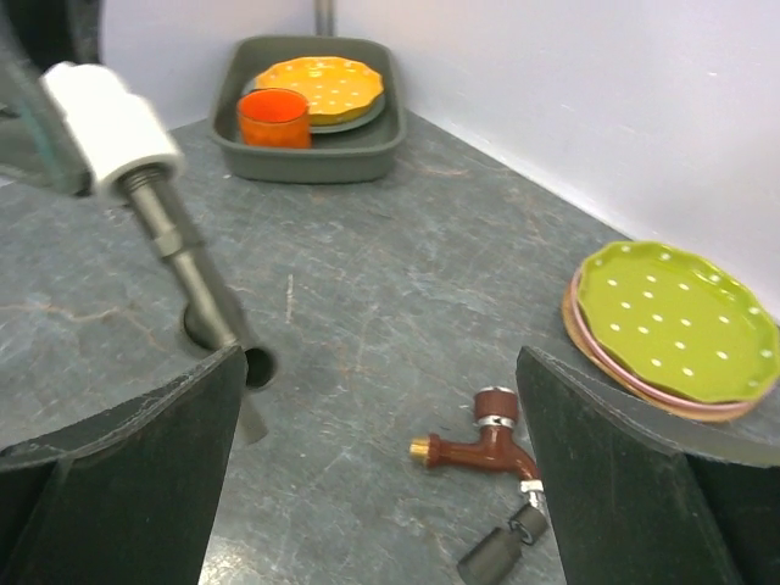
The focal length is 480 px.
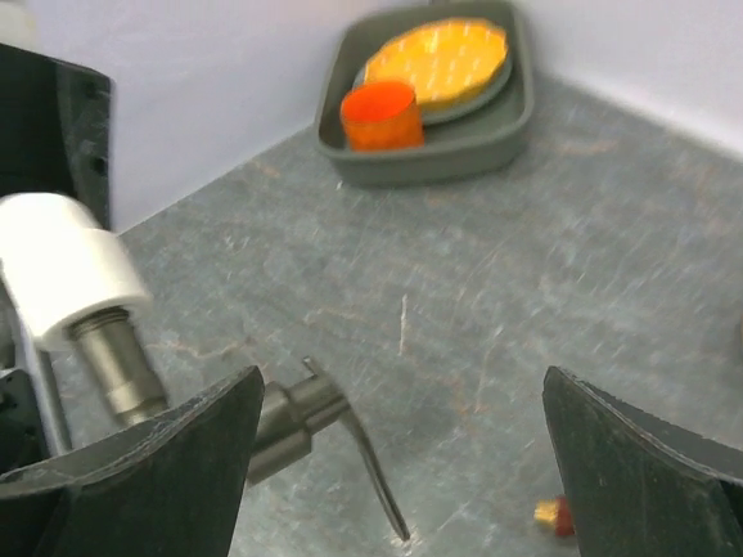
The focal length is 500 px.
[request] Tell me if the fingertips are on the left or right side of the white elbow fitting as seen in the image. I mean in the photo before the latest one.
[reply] right
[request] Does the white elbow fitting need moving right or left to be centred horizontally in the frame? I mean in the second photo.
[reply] right
